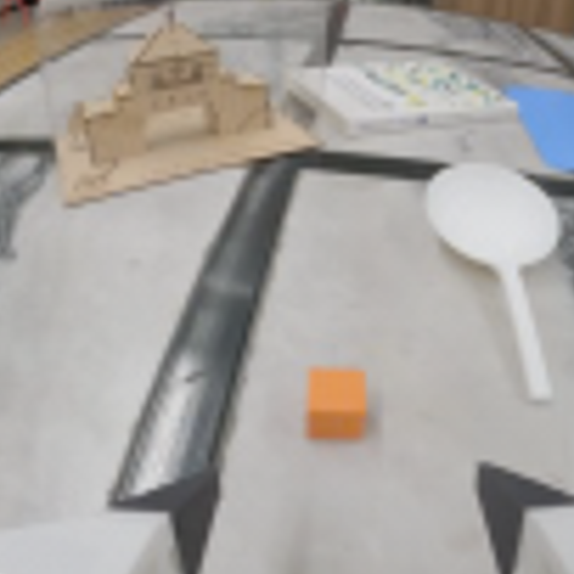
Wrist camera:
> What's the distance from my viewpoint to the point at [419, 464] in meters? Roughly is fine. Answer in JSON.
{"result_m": 0.24}
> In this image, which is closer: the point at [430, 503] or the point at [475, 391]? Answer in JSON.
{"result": "point at [430, 503]"}
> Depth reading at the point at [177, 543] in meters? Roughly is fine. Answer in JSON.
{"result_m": 0.10}
